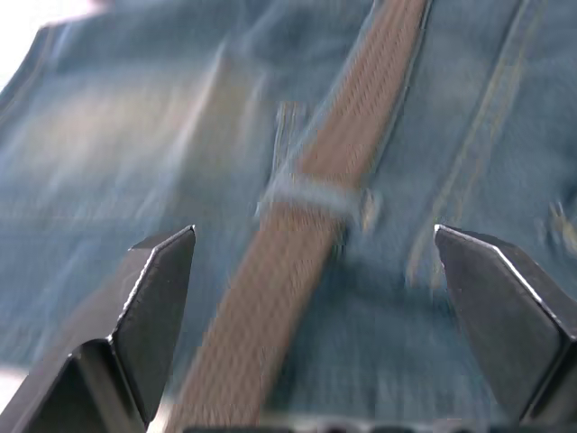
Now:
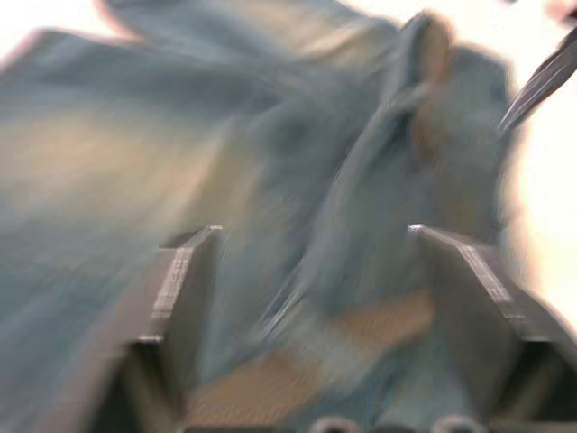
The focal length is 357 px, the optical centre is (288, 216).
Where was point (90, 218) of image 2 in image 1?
[108, 177]
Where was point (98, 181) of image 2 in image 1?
[111, 143]
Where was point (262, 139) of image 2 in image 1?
[260, 52]
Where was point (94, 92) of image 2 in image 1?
[95, 65]
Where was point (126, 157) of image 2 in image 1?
[131, 113]
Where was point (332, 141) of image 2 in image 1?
[339, 28]
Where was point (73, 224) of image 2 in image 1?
[95, 186]
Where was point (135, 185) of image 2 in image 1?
[143, 136]
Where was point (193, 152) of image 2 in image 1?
[192, 88]
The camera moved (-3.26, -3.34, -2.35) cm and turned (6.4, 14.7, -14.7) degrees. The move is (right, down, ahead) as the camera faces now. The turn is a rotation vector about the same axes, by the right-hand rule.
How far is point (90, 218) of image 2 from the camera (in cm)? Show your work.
Match in image 1: (108, 177)
Lens distortion: small
Corrected for the turn = (108, 177) rotated by (-6.4, -14.7, 14.7) degrees = (-8, 149)
Shift in x = -8 − 90 = -98 px
Pixels from centre = -8 − 288 = -296 px
Depth = (focal length × move right − pixels from centre × move ahead) ÷ shift = (357 × (-3.26) − (-296) × (-2.35)) ÷ (-98) = (-1163.82 − 695.6) ÷ (-98) = -1859.42 ÷ (-98) = 19.0 cm
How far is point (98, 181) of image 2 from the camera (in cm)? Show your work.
Match in image 1: (111, 143)
Lens distortion: small
Corrected for the turn = (111, 143) rotated by (-6.4, -14.7, 14.7) degrees = (10, 113)
Shift in x = 10 − 98 = -88 px
Pixels from centre = 10 − 288 = -278 px
Depth = (focal length × move right − pixels from centre × move ahead) ÷ shift = (357 × (-3.26) − (-278) × (-2.35)) ÷ (-88) = (-1163.82 − 653.3) ÷ (-88) = -1817.12 ÷ (-88) = 20.6 cm
